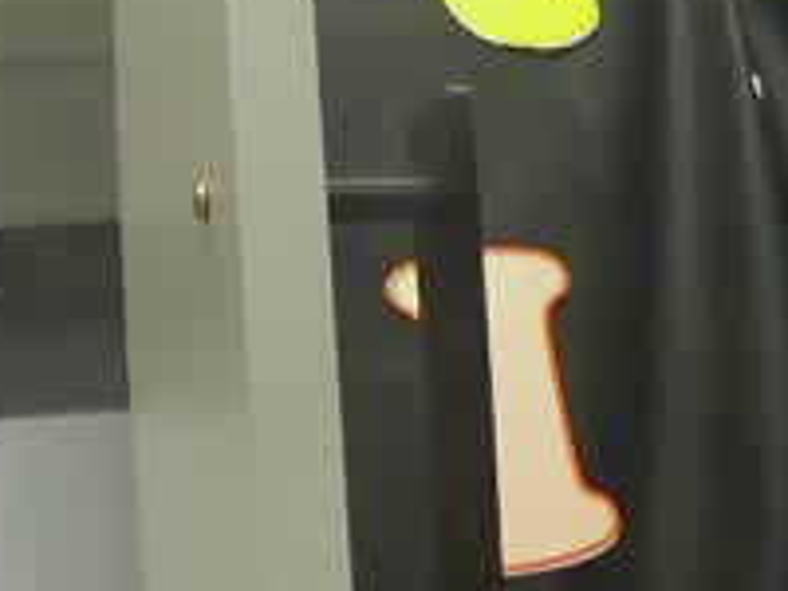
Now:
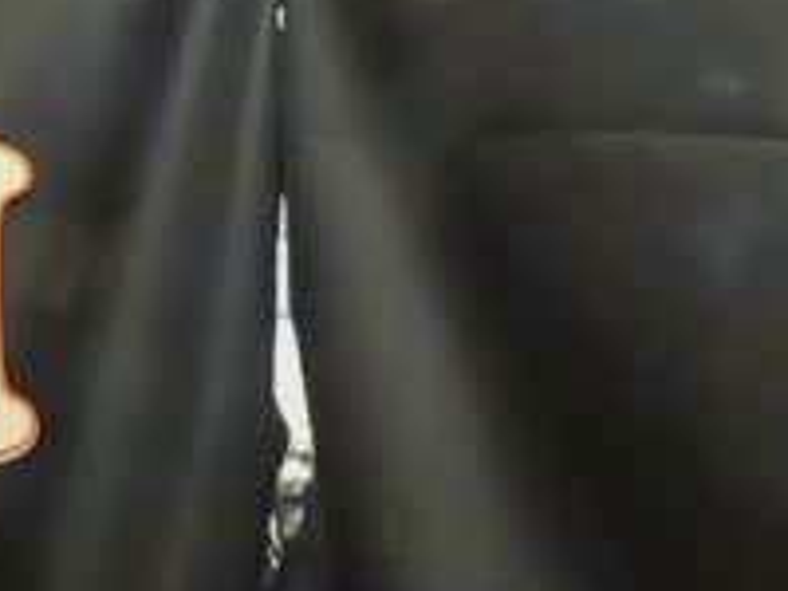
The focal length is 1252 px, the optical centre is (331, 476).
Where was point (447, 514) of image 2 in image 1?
out of view
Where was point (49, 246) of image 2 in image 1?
[594, 342]
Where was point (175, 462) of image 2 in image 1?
[750, 535]
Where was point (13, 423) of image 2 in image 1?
[597, 517]
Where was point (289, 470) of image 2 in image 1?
out of view
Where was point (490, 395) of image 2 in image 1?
out of view
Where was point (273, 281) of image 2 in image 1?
out of view
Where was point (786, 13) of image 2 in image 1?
out of view
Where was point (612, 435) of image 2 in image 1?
out of view
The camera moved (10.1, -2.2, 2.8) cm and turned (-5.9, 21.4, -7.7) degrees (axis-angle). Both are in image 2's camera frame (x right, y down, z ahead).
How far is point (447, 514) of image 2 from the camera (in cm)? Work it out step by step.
In image 1: out of view, so can't triangulate
Estimated depth ≈ 98.3 cm
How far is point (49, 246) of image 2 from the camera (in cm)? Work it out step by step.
In image 1: (594, 342)
Lens distortion: too large to triangulate
Estimated depth ≈ 109.4 cm
